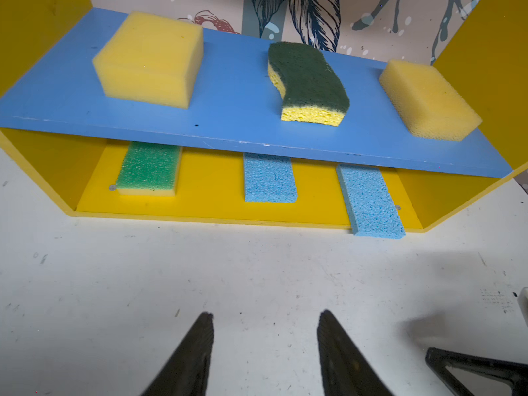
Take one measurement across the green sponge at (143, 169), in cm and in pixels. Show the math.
Physical span ≈ 7.0 cm
Endpoints: (121, 167), (177, 173)
Span in pixels = √((177 - 121)² + (173 - 167)²) = 56 px
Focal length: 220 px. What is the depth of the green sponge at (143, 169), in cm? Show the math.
Depth = focal length × physical span / span in pixels = 220 × 7.0 / 56 = 27.5 cm
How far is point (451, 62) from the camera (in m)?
0.322
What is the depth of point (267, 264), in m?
0.286
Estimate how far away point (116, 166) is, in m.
0.311
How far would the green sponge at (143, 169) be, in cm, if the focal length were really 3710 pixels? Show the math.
Depth = focal length × physical span / span in pixels = 3710 × 7.0 / 56 = 463.8 cm
